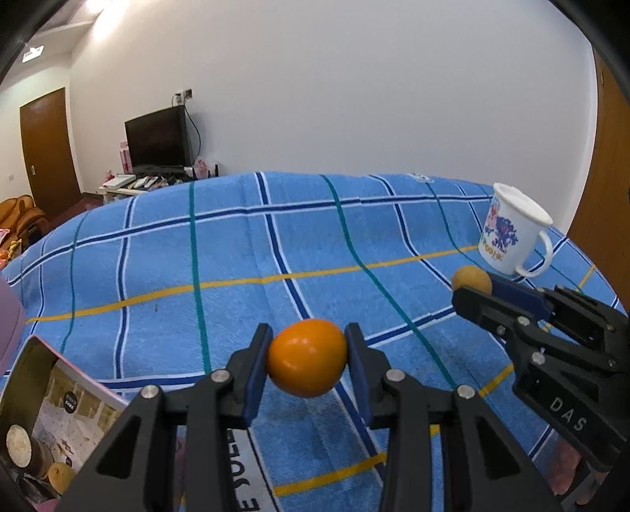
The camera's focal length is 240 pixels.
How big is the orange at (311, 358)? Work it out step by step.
Real span ~ 3.5 cm
Opposite edges: (267, 358), (347, 358)
Apparent span = 347 - 267 = 80 px
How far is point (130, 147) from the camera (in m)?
1.399
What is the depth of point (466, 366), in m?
0.147
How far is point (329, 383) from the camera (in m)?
0.094
